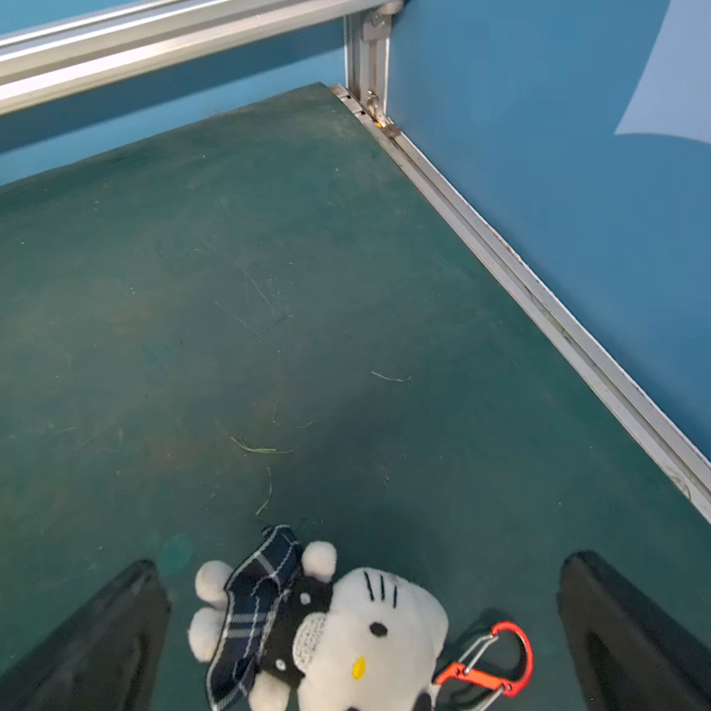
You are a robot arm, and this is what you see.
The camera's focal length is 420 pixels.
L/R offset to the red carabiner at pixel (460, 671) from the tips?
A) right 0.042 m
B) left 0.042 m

A) right 0.042 m

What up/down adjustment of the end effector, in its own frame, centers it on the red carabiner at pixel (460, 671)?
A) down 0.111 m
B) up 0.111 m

A) down 0.111 m

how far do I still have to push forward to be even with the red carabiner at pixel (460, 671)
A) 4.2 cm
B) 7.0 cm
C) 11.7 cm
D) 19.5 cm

A) 4.2 cm

